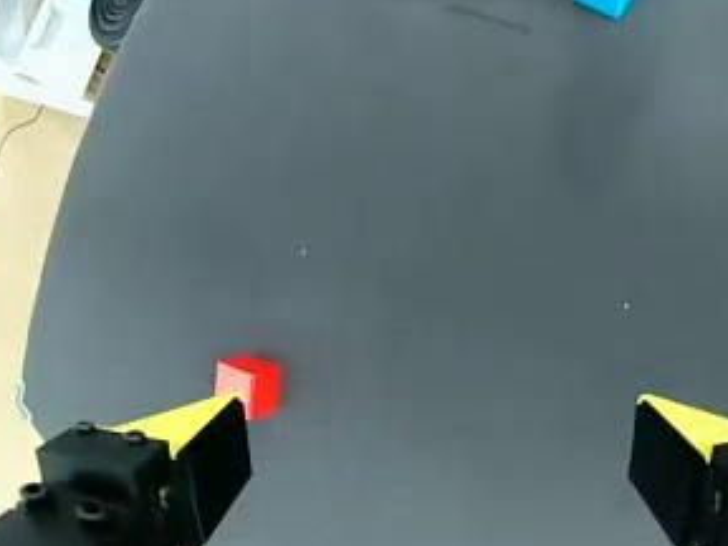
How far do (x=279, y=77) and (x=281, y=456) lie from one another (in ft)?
0.818

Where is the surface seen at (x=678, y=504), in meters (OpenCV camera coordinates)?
(0.057, 0.046, 0.082)

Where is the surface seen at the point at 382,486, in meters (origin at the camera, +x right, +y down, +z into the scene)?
(0.008, 0.130, 0.305)

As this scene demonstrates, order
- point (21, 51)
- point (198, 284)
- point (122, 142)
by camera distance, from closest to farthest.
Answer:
point (198, 284) → point (122, 142) → point (21, 51)

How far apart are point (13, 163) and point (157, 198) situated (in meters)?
1.945

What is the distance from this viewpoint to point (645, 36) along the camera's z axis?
0.236 metres

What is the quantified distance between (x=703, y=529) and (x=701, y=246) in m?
0.202

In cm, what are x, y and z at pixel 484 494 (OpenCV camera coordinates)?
(6.4, 12.7, 27.9)

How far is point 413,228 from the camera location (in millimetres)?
295

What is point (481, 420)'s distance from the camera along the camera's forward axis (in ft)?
0.917

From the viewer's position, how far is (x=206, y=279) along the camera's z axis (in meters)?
0.359

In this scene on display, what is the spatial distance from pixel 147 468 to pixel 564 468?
0.801 feet

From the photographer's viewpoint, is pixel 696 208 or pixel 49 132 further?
pixel 49 132

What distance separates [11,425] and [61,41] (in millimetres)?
1556

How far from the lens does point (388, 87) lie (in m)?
0.301

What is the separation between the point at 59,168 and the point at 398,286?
1.773 m

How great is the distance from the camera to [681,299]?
0.766ft

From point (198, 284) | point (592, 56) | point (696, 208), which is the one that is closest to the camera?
point (696, 208)

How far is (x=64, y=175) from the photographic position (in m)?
1.620

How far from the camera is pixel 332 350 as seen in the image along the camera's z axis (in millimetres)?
317

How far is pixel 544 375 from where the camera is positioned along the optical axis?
264 mm

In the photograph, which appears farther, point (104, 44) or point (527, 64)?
point (104, 44)

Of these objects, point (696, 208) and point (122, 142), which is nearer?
point (696, 208)
